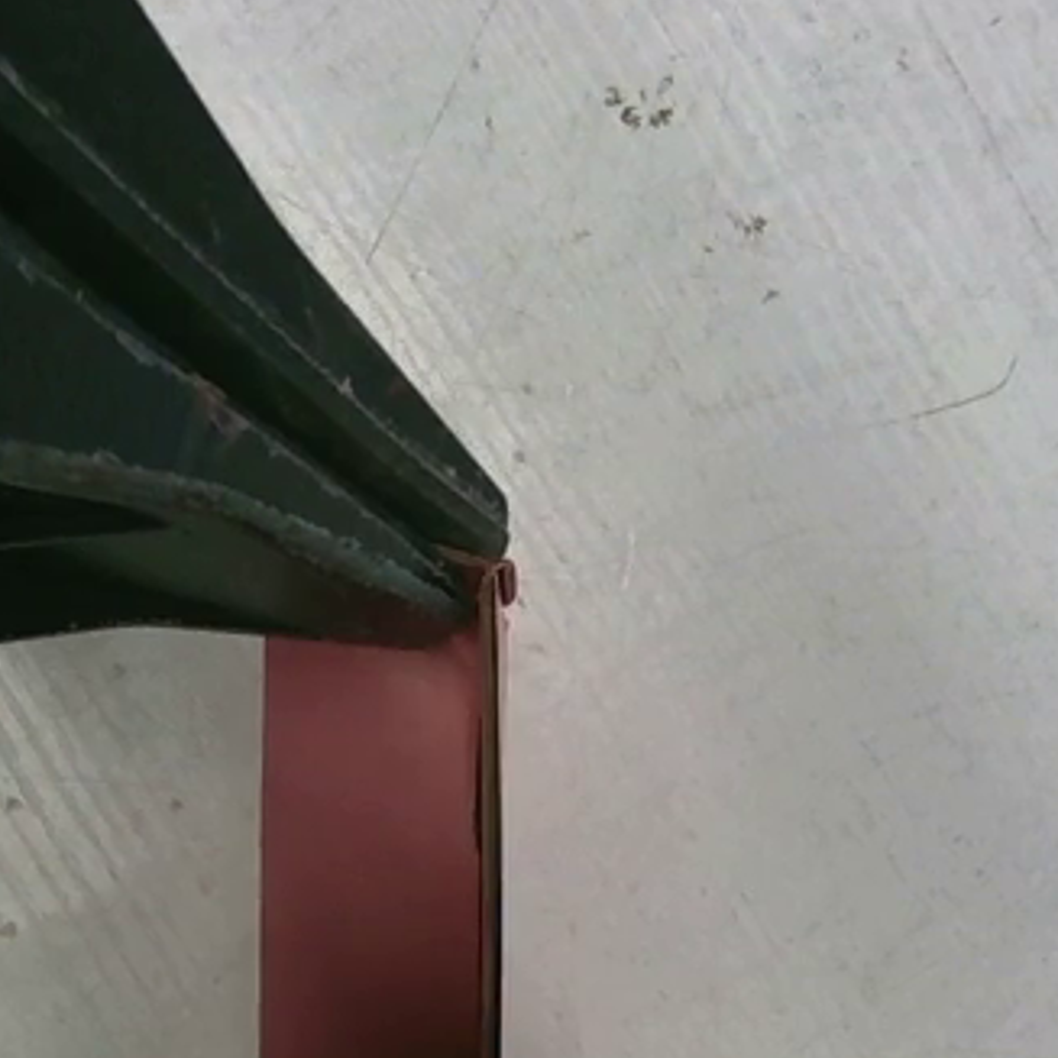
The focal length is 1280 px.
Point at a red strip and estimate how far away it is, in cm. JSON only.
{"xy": [383, 998], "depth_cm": 13.3}
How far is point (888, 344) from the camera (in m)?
0.208
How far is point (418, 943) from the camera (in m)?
0.132
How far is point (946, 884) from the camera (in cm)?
21.3
